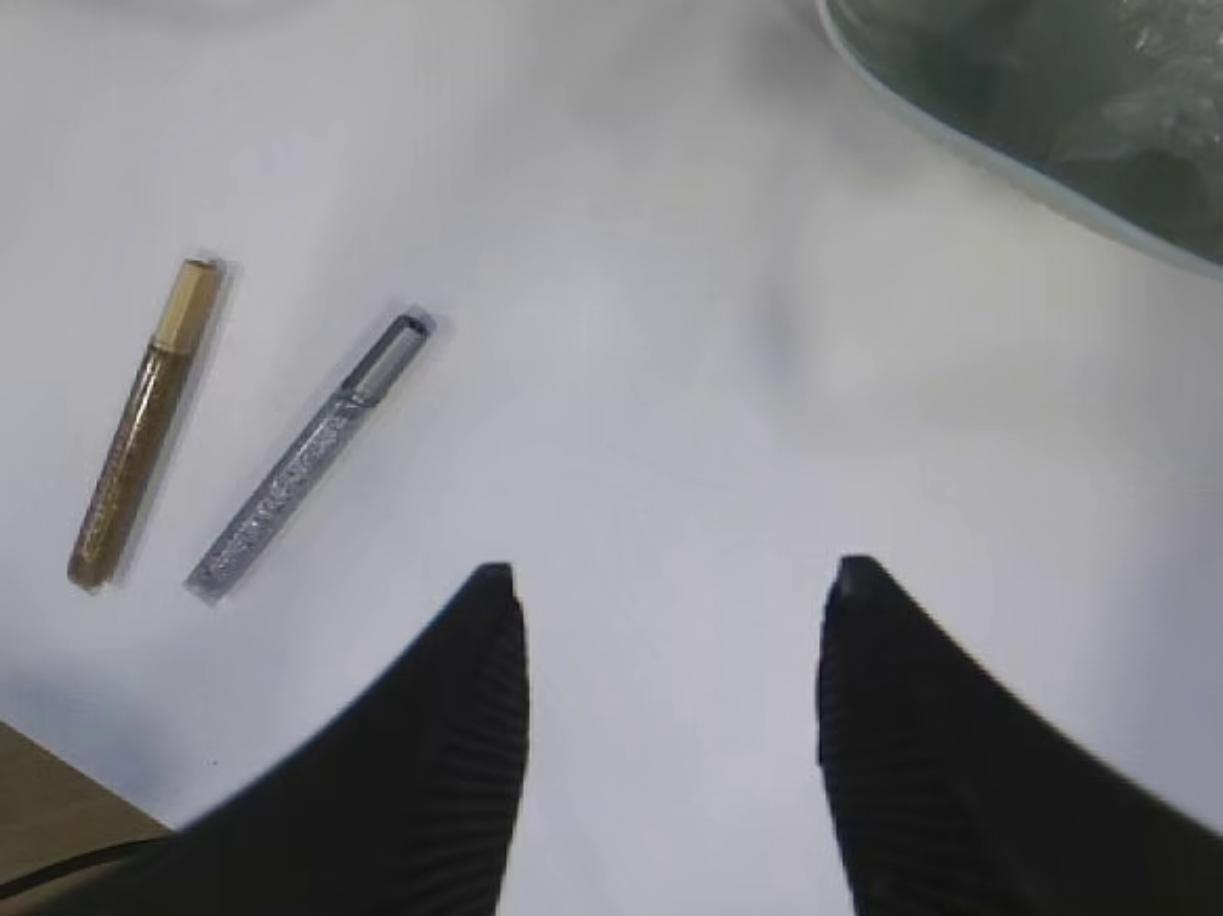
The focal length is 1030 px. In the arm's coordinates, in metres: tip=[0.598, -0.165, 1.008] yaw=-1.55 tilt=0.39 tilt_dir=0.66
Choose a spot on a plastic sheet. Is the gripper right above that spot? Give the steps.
Plastic sheet: at (1188, 32)
Where the gripper would land: (814, 380)
Gap right in the picture ≈ 0.095 m
Gap up in the picture ≈ 0.095 m
Picture right, in the arm's axes = (cos(yaw), sin(yaw)) = (cos(-1.55), sin(-1.55)) = (0.021, -1.000)
Picture up, in the arm's axes = (-sin(yaw), cos(yaw)) = (1.000, 0.021)
Move = gap right * picture right + gap up * picture up = 0.095 * (0.021, -1.000) + 0.095 * (1.000, 0.021) = (0.097, -0.093) m
Target = tip + move = (0.598, -0.165) + (0.097, -0.093) = (0.695, -0.258) m
Length of the move = sqrt(0.097^2 + (-0.093)^2) = 0.134 m
Lined up (within 0.02 m)? 0.134 >= 0.02, so no
